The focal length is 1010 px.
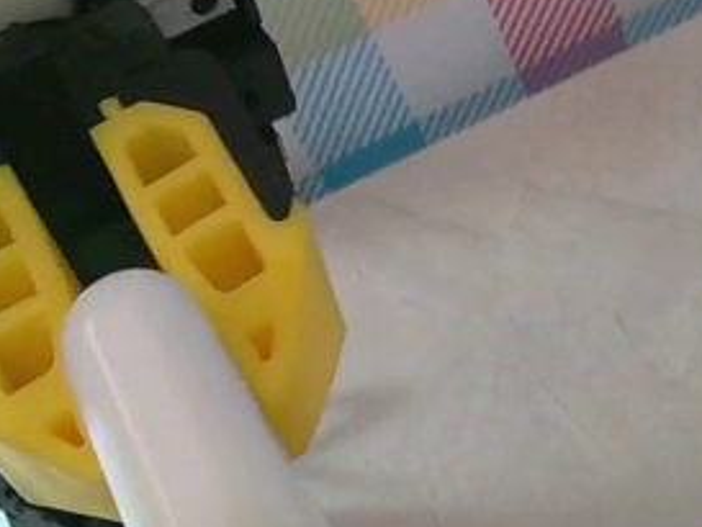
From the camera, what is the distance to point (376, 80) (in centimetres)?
75.9

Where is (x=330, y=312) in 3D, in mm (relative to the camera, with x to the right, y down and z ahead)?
(-3, 8, 170)

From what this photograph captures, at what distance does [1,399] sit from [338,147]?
647mm

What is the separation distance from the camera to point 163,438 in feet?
0.422

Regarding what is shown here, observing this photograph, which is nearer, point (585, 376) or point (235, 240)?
point (235, 240)

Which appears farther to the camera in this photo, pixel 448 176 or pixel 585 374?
pixel 448 176

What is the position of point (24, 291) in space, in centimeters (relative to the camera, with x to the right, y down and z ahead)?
(-5.3, 0.4, 16.4)

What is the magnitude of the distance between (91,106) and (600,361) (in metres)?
0.407

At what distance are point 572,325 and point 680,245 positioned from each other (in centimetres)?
7.6

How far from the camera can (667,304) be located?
54.2 centimetres

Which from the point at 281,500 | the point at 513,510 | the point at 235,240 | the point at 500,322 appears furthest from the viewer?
the point at 500,322

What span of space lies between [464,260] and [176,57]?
0.467 m

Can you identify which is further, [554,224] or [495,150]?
[495,150]

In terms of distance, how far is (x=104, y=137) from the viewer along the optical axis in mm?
174

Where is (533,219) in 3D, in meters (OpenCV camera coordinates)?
(0.115, -0.028, 0.634)

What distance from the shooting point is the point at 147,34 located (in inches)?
7.28

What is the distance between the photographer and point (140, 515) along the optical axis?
0.127 metres

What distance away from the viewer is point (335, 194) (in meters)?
0.745

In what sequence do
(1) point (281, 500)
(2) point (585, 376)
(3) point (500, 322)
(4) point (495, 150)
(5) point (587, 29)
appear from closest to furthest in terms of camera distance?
(1) point (281, 500) → (2) point (585, 376) → (3) point (500, 322) → (4) point (495, 150) → (5) point (587, 29)

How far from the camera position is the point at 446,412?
0.558 m

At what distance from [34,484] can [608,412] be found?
39.6 cm

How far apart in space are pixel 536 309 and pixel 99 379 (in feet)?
1.530

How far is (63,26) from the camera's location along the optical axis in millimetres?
191
